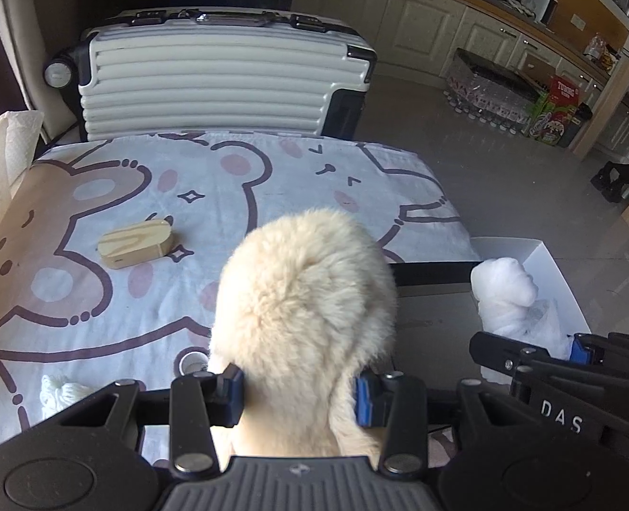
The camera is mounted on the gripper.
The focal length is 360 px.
Find the depth of the cream fluffy toy at <307, 306>. (in inches)
4.8
ok so the bear-print cloth at <228, 177> and point <391, 31>, which one is further away from the camera in this shot
point <391, 31>
How much is the distance from the cream fluffy toy at <307, 306> to point <515, 59>? (in inches)
74.7
What's the z-distance of point <515, 59> from the camera? (in inches)
53.9
Tell me the distance from the viewpoint to point <271, 428>. (in inches)
4.5
Which is nearer to us in this shot, point <423, 367> or point <169, 134>?
point <423, 367>
